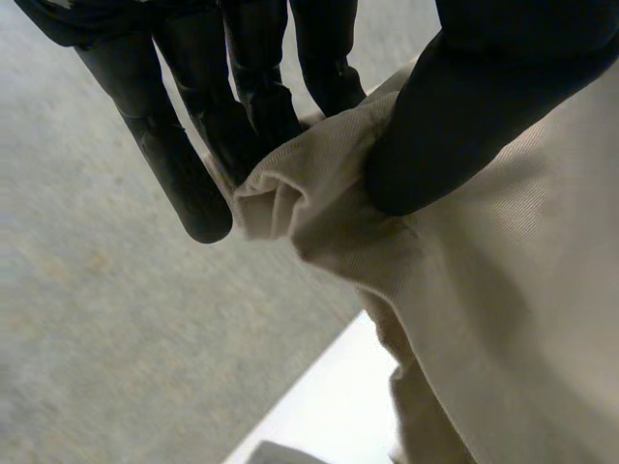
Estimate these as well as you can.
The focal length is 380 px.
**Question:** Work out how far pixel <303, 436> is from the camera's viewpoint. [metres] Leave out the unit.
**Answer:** 0.568

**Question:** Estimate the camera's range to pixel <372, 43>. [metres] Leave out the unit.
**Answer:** 0.820

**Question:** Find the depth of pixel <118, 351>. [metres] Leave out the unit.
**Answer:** 0.631

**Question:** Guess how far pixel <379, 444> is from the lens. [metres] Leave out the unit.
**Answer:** 0.449

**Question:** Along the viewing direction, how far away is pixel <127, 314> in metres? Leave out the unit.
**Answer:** 0.638

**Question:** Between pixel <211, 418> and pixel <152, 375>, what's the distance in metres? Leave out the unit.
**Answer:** 0.131

